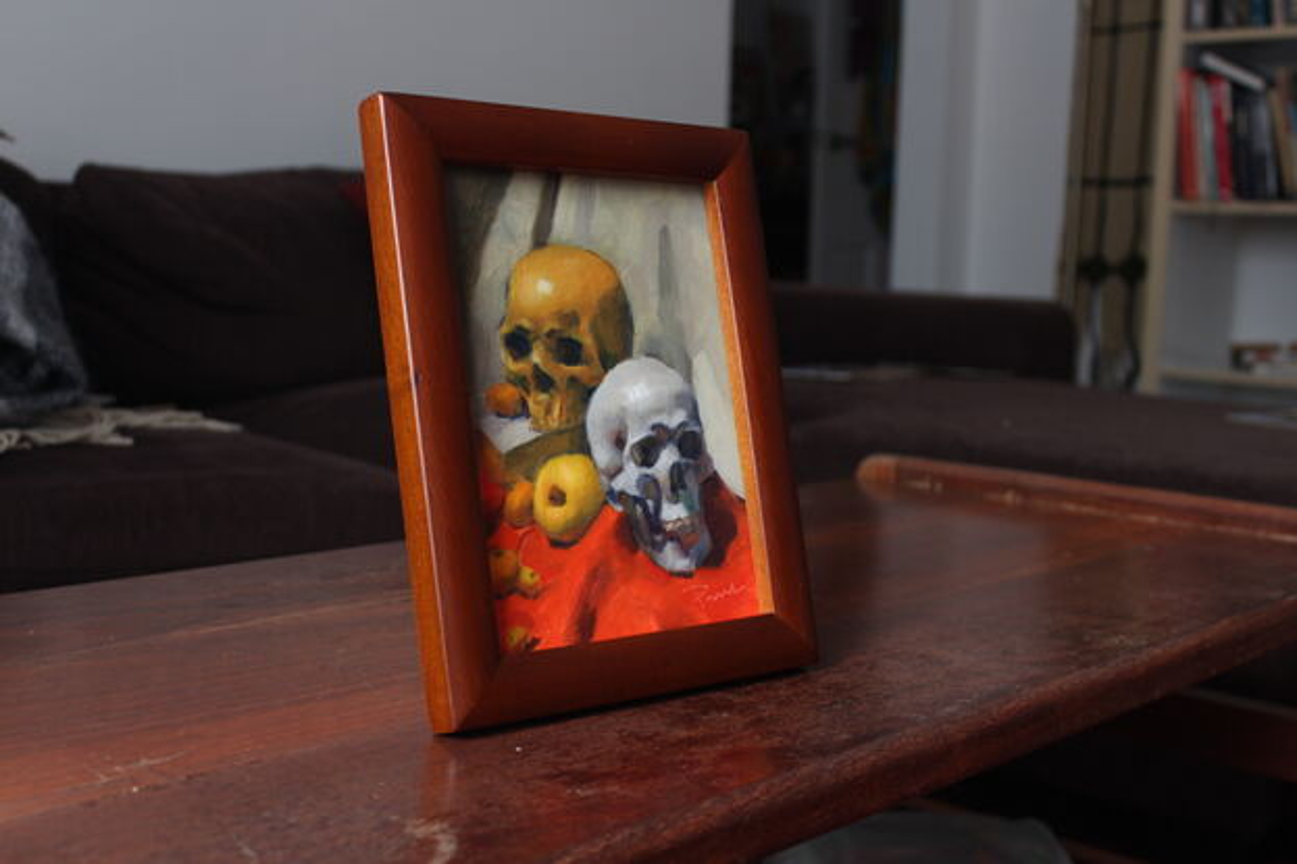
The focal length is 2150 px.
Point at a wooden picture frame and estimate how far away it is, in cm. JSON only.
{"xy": [448, 413], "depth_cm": 80.7}
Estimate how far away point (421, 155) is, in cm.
81.3
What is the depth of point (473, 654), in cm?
79.9
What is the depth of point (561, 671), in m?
0.82
